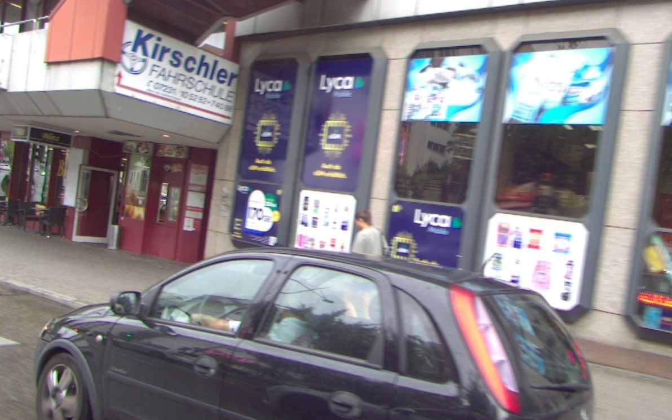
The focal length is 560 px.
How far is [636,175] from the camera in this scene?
691 cm

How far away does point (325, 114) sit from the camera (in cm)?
1049

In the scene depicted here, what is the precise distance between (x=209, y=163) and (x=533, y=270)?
9.41 metres

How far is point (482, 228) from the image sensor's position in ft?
27.1

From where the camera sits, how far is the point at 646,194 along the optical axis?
667 cm

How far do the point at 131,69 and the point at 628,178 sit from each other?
8.59m

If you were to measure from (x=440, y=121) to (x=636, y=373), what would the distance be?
4578mm

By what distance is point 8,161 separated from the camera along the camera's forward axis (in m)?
21.3

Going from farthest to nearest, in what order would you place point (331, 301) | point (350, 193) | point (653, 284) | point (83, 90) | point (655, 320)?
point (83, 90)
point (350, 193)
point (653, 284)
point (655, 320)
point (331, 301)

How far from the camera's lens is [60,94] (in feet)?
37.2

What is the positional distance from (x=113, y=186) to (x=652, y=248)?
14.8 m

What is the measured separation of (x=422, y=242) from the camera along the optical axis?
29.1 ft

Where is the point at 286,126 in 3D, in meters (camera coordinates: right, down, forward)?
(-0.94, -1.55, 11.17)

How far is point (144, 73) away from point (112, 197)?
23.7 feet

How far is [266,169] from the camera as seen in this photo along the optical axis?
11465mm

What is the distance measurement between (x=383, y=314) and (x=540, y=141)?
244 inches

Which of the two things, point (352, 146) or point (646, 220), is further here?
point (352, 146)

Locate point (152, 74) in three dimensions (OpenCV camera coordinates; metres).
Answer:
(-3.35, -2.41, 11.00)

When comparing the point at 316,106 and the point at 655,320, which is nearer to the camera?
the point at 655,320

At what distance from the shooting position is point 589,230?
7.06m

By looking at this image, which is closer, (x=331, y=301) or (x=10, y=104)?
(x=331, y=301)

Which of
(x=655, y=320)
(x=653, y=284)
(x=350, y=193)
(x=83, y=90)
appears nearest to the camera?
(x=655, y=320)

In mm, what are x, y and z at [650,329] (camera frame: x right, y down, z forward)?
(3901, 1422, 6434)
